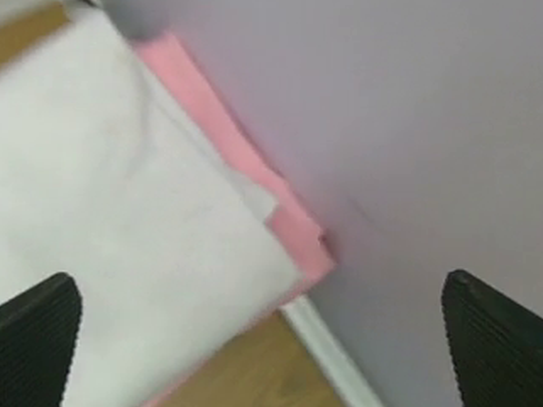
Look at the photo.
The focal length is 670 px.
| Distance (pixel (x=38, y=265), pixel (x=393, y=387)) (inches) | 9.5 |
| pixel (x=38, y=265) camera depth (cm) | 35.1 |
